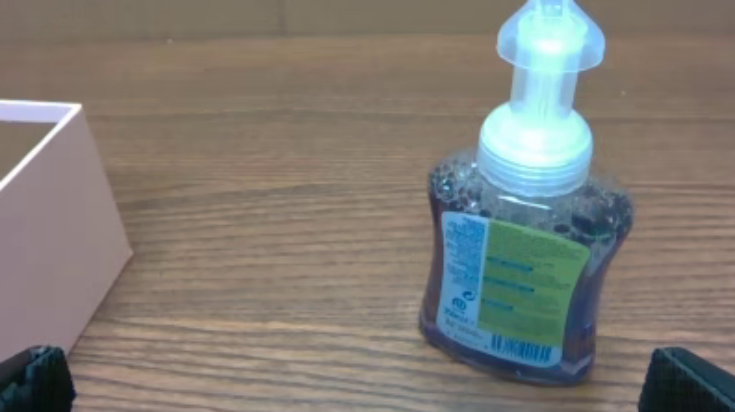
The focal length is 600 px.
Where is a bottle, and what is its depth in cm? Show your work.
Pixel: (531, 218)
Edge pixels: (448, 157), (632, 209)
Apparent span = √((632 − 448)² + (209 − 157)²) = 191 px
Actual span ≈ 7.5 cm
Depth = focal length × actual span ÷ apparent span = 600 × 7.5 ÷ 191 = 23.6 cm
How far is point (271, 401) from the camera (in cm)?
27.9
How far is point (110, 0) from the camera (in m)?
0.61
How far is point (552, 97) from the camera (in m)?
0.21
